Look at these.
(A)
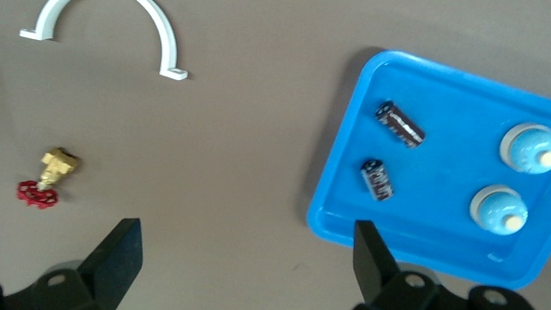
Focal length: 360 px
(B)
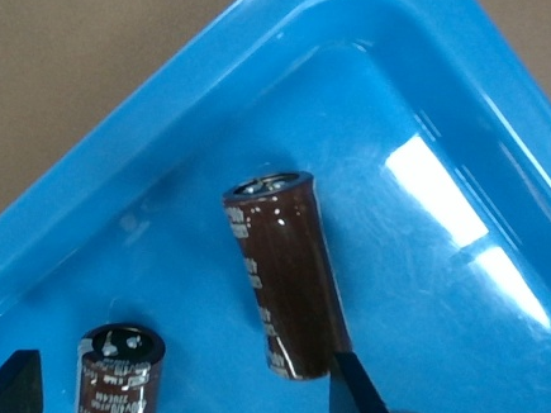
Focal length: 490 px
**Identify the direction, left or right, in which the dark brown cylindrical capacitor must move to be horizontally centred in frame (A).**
left

